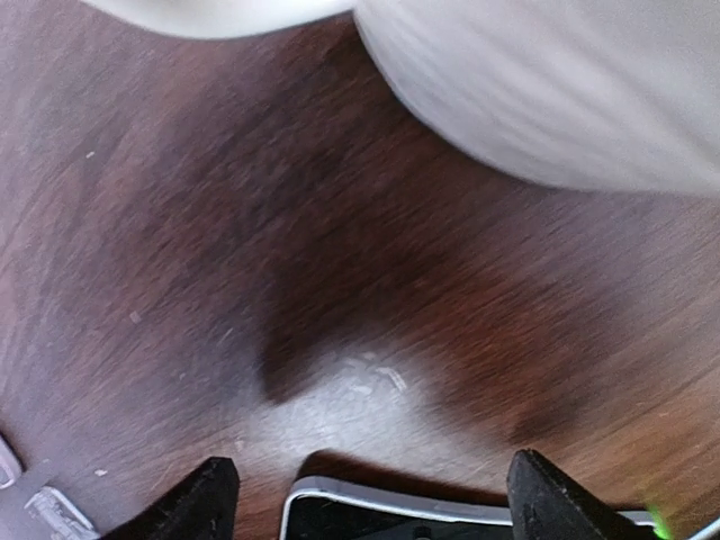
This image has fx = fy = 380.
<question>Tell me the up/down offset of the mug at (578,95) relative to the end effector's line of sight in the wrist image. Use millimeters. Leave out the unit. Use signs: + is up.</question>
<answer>94</answer>
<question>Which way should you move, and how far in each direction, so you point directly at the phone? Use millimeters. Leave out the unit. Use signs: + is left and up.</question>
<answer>(14, -25)</answer>
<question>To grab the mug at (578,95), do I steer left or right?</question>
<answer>right</answer>
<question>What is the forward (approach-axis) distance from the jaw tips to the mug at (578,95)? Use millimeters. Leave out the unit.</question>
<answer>19</answer>
